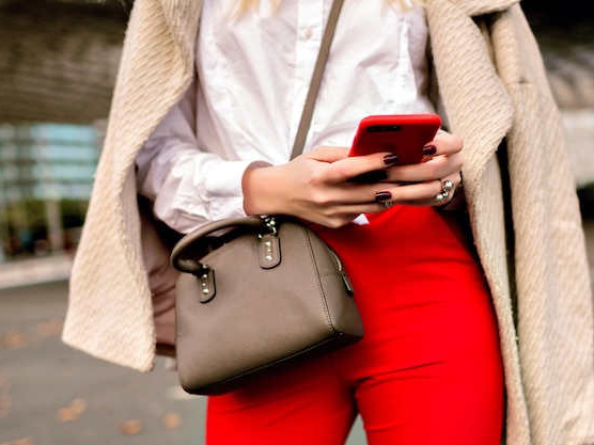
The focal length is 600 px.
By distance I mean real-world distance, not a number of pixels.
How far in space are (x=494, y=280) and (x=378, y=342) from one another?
0.23 metres

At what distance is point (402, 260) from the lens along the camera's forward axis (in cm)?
105

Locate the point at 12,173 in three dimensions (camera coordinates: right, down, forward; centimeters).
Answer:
(-2934, -506, 6168)

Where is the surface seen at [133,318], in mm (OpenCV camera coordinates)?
(-327, 192, 1193)

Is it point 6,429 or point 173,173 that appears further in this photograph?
point 6,429

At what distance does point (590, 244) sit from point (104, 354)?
1251 centimetres

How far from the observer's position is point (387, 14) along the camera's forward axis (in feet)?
3.76

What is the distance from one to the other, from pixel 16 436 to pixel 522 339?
146 inches

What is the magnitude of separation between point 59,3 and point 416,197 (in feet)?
39.9

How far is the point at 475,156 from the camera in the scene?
103 cm

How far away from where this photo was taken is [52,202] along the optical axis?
31672mm

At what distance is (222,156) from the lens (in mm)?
1240

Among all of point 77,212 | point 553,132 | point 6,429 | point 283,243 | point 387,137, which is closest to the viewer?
point 387,137

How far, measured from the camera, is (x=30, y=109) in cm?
2000

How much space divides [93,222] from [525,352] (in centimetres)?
88

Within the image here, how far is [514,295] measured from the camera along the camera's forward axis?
1.21 meters

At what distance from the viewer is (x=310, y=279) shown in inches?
37.5

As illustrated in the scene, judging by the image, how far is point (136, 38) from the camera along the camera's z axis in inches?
45.8

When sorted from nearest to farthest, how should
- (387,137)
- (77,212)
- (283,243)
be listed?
(387,137)
(283,243)
(77,212)

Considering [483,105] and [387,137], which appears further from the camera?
[483,105]

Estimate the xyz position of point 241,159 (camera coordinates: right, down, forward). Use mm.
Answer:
(-109, -125, 1187)

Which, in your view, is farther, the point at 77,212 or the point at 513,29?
the point at 77,212

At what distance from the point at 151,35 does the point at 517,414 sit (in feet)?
3.20
